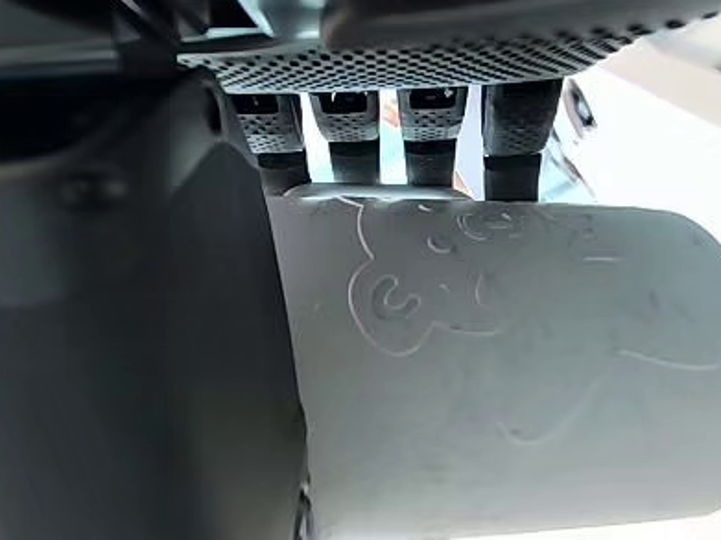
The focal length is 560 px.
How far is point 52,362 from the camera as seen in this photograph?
0.043 meters

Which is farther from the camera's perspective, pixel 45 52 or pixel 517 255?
pixel 517 255

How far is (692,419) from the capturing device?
82mm

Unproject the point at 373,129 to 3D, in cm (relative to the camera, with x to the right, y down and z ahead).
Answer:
(0.3, -3.2, 12.7)

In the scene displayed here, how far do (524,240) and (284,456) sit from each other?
0.049m

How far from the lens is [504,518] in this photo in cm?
8.2

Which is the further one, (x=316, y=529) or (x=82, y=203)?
(x=316, y=529)

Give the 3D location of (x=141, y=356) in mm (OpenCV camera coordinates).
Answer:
(-18, 7, 47)

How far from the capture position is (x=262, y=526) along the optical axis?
2.45 inches

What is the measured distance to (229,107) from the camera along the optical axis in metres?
0.059

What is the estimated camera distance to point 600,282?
8.6 centimetres

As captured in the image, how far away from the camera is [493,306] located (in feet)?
0.270

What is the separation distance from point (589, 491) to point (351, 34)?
7.2cm

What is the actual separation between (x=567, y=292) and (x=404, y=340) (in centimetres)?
2.7

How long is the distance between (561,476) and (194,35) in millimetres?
76

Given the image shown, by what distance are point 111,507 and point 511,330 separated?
0.055 metres

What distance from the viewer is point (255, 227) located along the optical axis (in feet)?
0.199

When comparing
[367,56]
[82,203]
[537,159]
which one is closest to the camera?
[82,203]

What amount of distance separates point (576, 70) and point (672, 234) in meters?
0.036

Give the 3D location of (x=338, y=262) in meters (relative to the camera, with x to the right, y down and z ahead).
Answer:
(-0.003, -0.001, 0.082)

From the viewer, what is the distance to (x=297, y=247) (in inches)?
3.24

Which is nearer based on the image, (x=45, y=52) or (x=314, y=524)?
(x=45, y=52)

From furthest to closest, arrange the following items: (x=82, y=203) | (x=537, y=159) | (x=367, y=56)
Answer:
(x=537, y=159) → (x=367, y=56) → (x=82, y=203)
